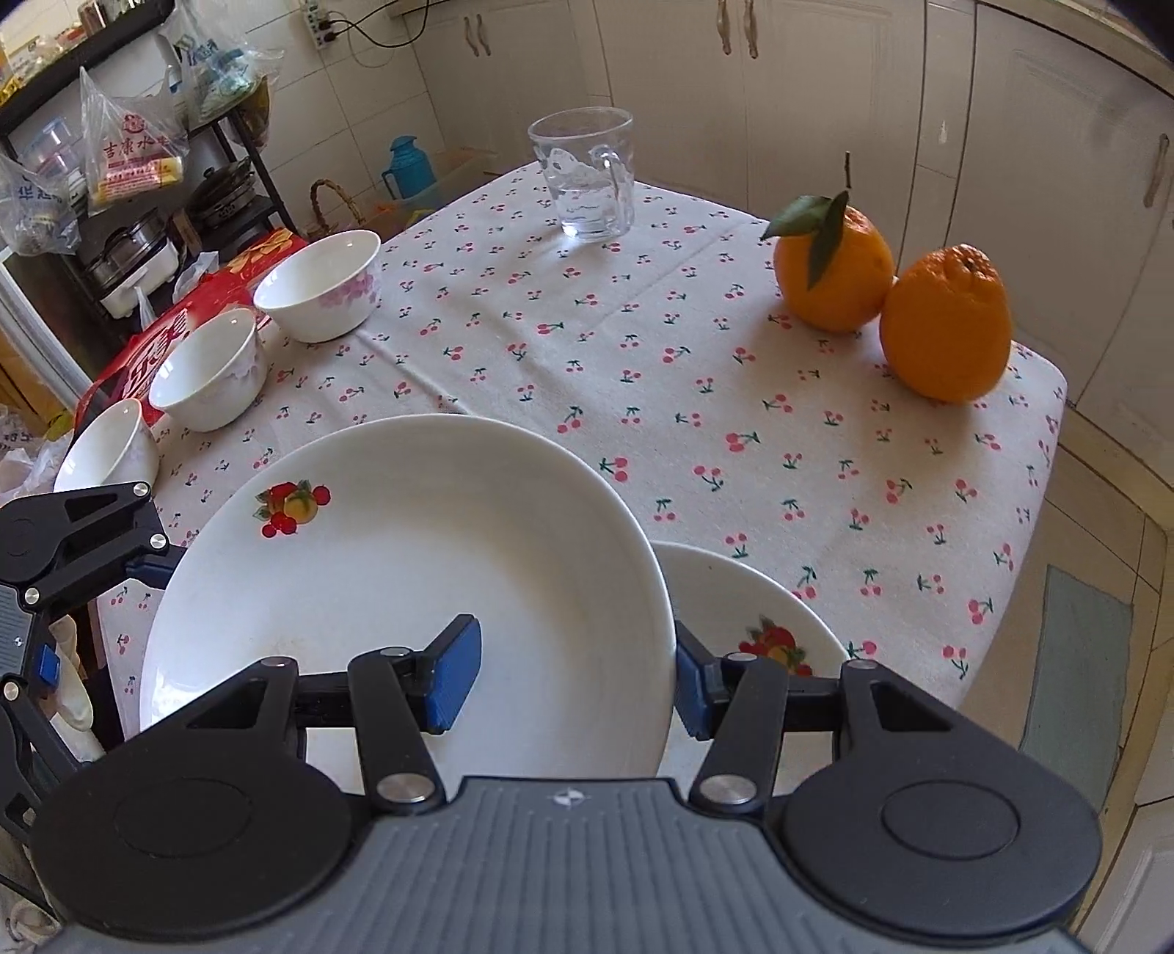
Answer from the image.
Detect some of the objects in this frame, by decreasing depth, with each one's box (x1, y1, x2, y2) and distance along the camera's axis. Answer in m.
blue thermos jug: [382, 135, 436, 199], 1.453 m
metal pot: [193, 176, 256, 229], 1.156 m
metal pot: [186, 159, 252, 220], 1.093 m
plastic bag: [173, 251, 219, 305], 0.932 m
white bowl: [148, 308, 267, 432], 0.389 m
white bowl: [54, 398, 158, 492], 0.351 m
white bowl: [254, 230, 382, 343], 0.342 m
clear glass mug: [528, 107, 635, 241], 0.339 m
orange fruit: [773, 206, 894, 332], 0.265 m
orange fruit: [880, 245, 1012, 404], 0.222 m

